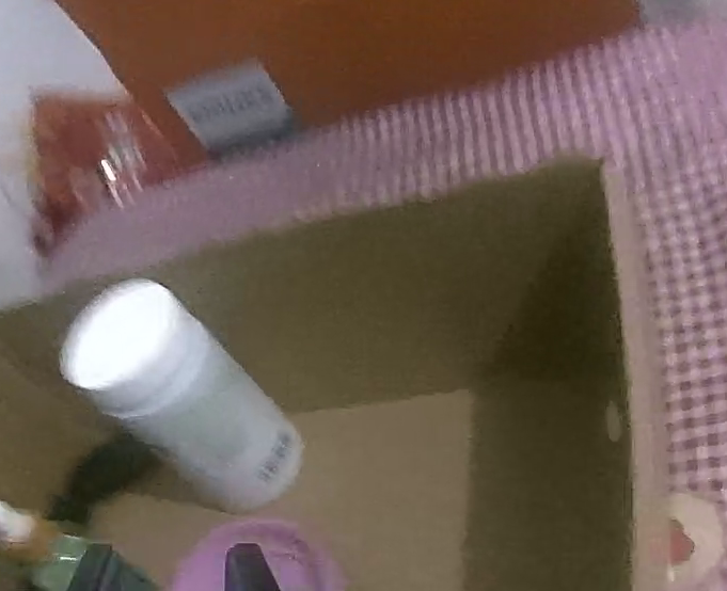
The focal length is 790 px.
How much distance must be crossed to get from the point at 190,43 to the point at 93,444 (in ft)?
0.998

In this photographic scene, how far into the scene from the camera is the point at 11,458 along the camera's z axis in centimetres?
35.1

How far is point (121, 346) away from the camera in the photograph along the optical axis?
0.897ft

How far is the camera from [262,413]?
319 millimetres

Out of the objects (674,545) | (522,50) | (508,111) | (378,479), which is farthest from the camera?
(522,50)

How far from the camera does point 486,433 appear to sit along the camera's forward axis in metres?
0.311

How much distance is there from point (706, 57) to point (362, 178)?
0.204 metres

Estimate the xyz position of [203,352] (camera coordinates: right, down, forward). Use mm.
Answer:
(-59, 21, 288)

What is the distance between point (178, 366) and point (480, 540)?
0.128 m

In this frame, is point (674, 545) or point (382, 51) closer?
point (674, 545)

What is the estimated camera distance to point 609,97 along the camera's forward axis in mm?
397

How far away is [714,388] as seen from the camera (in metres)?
0.278

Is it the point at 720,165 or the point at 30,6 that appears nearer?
the point at 720,165

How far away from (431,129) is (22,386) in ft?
0.862

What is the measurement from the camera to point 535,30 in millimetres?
519

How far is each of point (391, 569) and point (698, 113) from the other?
0.256 meters

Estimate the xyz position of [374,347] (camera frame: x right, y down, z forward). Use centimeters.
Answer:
(0.4, 2.0, 31.3)

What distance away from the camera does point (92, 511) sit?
0.369 metres

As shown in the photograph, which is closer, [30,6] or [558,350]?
[558,350]

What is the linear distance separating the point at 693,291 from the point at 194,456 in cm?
21.2

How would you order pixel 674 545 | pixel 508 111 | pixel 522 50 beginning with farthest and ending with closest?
pixel 522 50 → pixel 508 111 → pixel 674 545

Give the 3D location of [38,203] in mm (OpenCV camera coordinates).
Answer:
(-452, -137, 1050)

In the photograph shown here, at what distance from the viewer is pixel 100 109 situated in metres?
1.132
